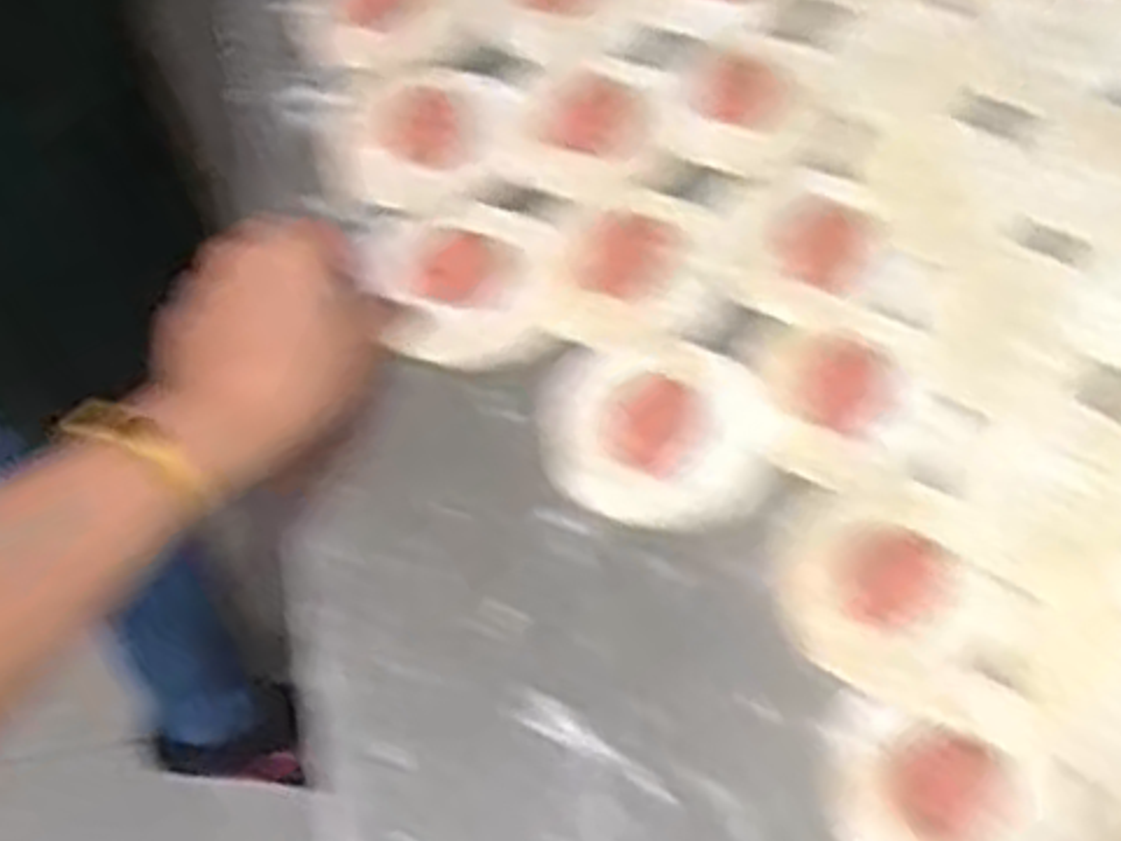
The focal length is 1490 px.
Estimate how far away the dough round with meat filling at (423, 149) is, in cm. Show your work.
Edge pixels: (323, 123), (512, 123)
Real size ~ 8.7 cm
Size in pixels = 512 - 323 = 189 px
Depth = focal length * real size / size in pixels = 1490 * 8.7 / 189 = 68.6 cm
